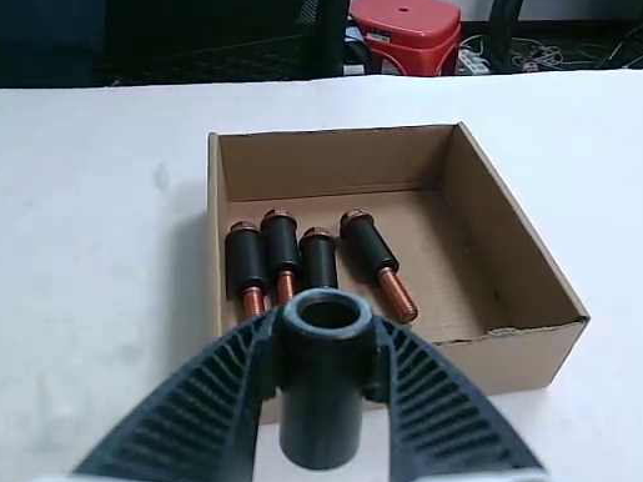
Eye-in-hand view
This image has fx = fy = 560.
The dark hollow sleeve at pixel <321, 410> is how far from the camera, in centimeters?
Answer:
12.6cm
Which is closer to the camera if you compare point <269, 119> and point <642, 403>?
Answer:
Point <642, 403>
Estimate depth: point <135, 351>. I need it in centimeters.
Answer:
26.6cm
